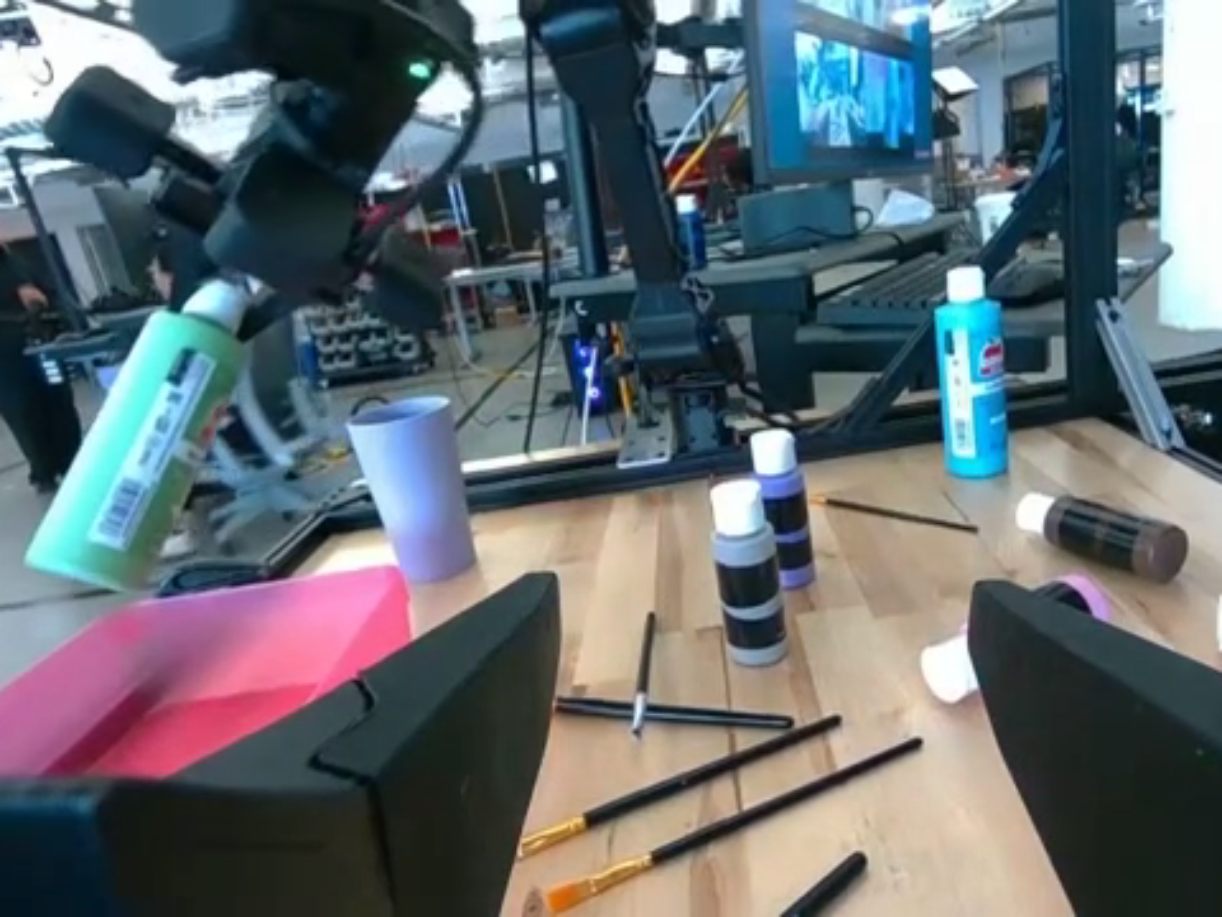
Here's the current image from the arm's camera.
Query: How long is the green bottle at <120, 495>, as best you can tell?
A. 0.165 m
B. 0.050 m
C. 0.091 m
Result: A
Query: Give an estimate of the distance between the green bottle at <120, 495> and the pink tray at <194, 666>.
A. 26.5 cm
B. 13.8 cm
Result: B
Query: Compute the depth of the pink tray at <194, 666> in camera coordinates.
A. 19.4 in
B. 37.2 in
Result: A
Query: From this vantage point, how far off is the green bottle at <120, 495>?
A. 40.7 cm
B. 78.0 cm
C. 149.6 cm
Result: A
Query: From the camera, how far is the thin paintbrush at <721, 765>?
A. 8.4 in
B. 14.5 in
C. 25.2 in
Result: B
